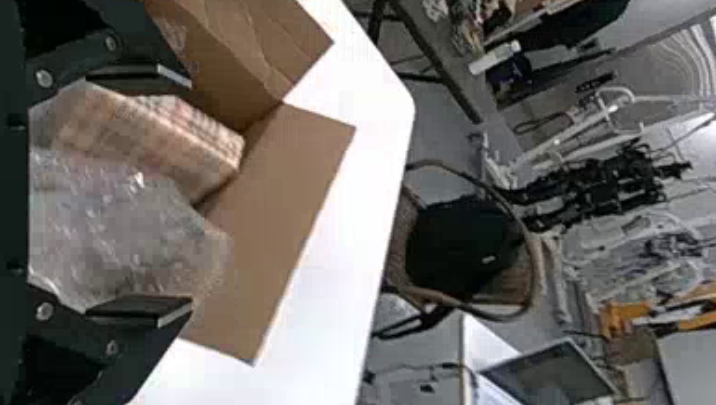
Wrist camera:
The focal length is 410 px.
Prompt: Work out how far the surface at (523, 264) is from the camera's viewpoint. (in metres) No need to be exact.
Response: 1.48 metres

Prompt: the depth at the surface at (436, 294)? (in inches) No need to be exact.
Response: 47 inches

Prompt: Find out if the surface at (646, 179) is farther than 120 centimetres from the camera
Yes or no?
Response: Yes

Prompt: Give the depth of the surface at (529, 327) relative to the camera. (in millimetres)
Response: 3409 millimetres

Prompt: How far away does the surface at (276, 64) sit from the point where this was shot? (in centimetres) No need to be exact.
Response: 41 centimetres

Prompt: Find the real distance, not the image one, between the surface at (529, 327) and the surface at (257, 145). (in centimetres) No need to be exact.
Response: 358 centimetres

